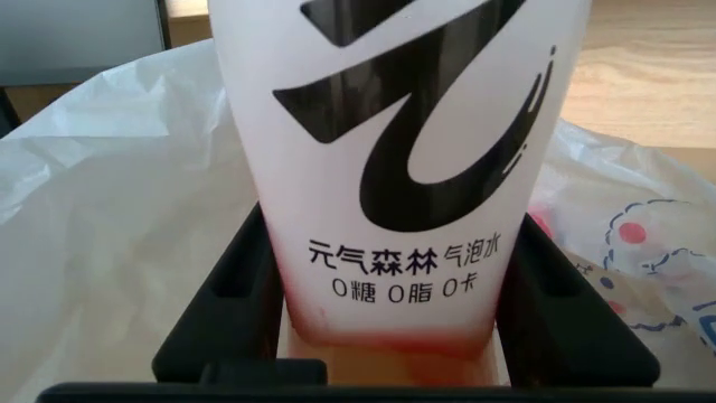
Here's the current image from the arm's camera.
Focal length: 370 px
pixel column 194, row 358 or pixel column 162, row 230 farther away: pixel column 162, row 230
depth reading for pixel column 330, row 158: 6 centimetres
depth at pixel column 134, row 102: 11 centimetres
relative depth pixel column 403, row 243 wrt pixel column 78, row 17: -30 centimetres
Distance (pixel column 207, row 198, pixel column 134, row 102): 4 centimetres
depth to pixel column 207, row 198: 13 centimetres
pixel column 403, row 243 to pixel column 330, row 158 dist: 2 centimetres
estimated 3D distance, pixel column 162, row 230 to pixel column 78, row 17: 38 centimetres
